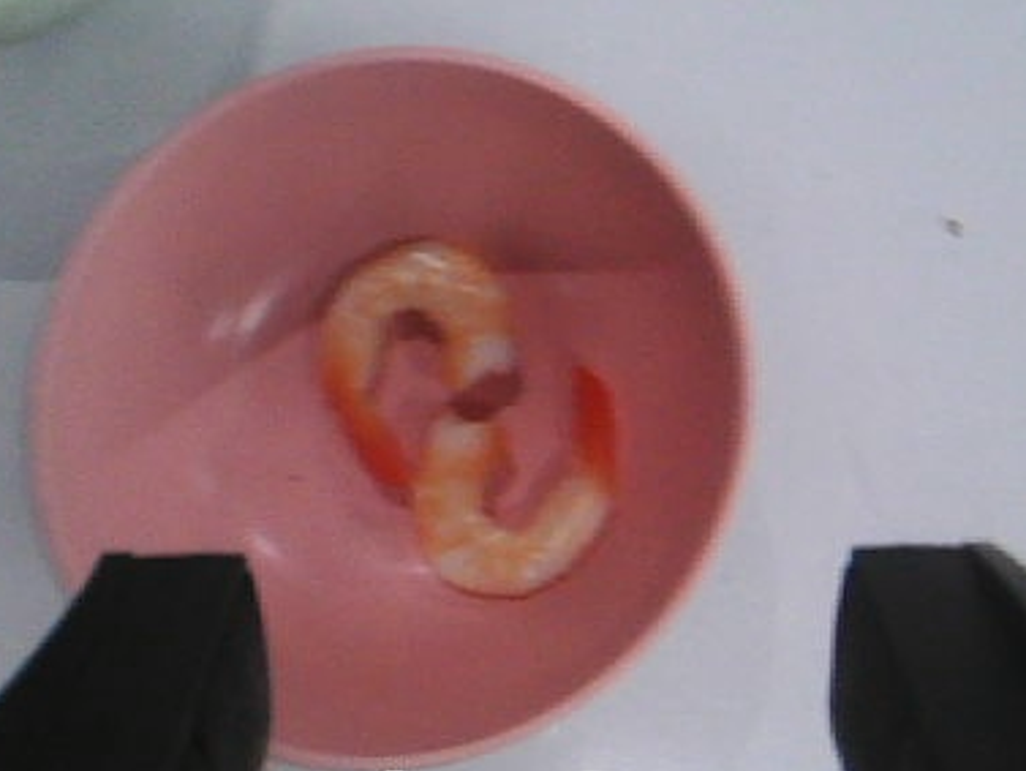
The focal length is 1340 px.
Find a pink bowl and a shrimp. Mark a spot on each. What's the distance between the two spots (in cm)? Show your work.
Pink bowl: pixel (186, 434), depth ≈ 28.8 cm
Shrimp: pixel (488, 557), depth ≈ 28.9 cm
Difference in the image plane ≈ 7.0 cm
Depth difference = 28.9 - 28.8 = 0.1 cm
Straight-line distance = √(difference in the image plane² + depth difference²) = √(7.0² + 0.1²) = 7.0 cm
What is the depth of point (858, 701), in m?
0.106
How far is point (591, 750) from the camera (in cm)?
29.9
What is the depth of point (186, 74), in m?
0.323
